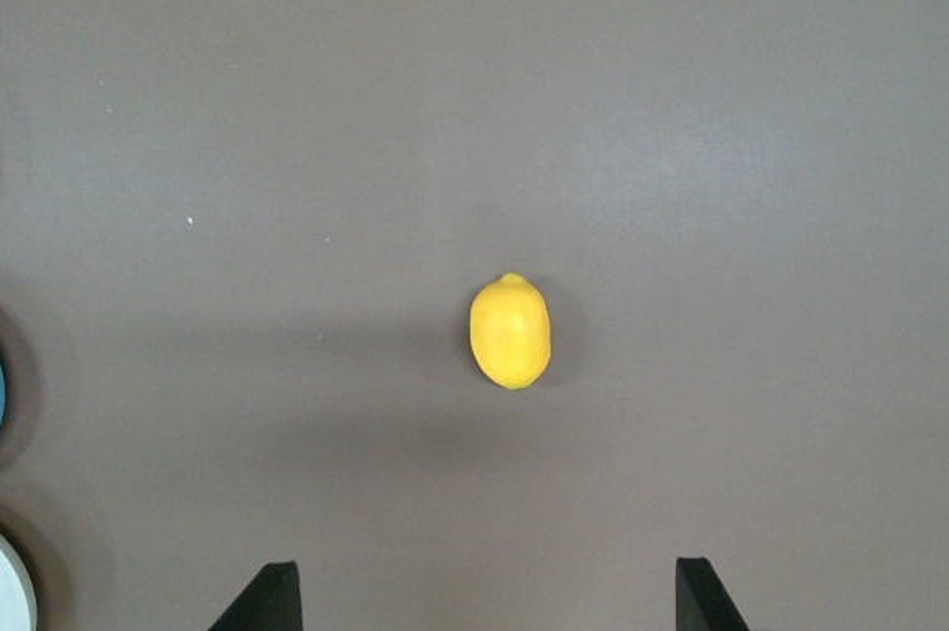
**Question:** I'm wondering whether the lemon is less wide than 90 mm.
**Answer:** yes

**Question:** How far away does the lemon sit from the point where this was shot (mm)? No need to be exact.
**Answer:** approximately 476 mm

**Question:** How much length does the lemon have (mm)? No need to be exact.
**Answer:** approximately 89 mm

